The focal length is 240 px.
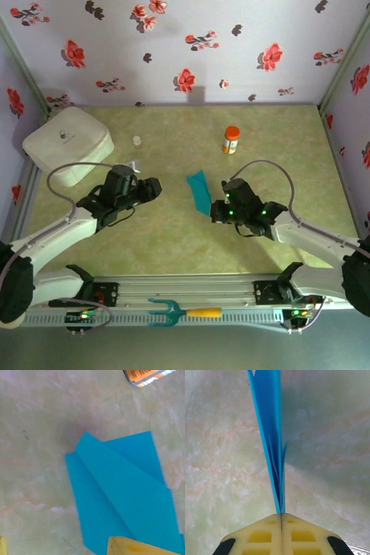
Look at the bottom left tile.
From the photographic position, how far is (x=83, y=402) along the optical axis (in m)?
0.31

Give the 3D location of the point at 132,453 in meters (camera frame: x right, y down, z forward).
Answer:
(0.038, -0.009, 0.239)

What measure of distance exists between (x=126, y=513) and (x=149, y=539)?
0.03m

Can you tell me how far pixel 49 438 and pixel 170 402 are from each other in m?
0.31

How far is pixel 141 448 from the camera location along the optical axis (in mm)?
241

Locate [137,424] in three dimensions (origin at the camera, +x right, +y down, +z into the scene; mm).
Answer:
(70, -60, 390)

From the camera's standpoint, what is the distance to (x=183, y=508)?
1.446ft

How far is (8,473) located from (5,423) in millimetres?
50

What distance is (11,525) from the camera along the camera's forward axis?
20.9 centimetres

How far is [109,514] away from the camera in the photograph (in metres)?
0.25

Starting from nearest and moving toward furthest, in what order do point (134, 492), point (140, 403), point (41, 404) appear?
point (134, 492)
point (41, 404)
point (140, 403)

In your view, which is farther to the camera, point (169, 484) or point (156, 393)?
point (156, 393)

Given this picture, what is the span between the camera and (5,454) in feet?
0.71

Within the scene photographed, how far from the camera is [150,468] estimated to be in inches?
9.39

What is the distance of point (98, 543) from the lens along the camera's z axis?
0.852ft

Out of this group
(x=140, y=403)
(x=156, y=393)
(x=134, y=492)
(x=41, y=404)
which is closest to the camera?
(x=134, y=492)

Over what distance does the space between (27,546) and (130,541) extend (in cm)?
15.8

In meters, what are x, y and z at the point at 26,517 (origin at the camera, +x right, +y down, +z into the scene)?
(-0.063, 0.053, 0.222)

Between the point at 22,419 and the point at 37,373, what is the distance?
6.3 cm

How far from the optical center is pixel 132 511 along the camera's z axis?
0.764 ft

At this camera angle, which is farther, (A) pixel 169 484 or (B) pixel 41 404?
(A) pixel 169 484

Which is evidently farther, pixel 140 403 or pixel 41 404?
pixel 140 403

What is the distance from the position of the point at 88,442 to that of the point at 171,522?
0.348ft
